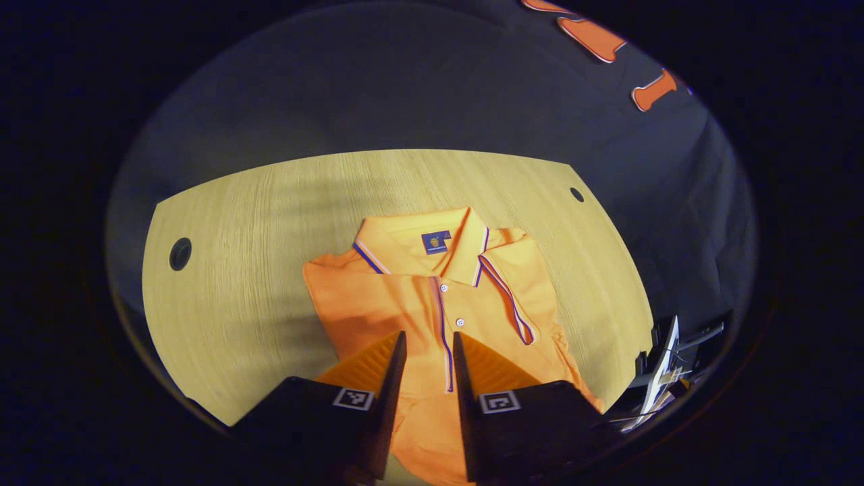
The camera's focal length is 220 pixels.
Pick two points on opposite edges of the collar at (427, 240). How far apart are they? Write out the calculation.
Actual size ≈ 16.2 cm
Endpoints: (359, 231), (485, 248)
Apparent size = √((485 - 359)² + (248 - 231)²) = 127 px
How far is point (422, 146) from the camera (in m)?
0.360
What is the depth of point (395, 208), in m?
0.292
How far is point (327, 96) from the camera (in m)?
0.185
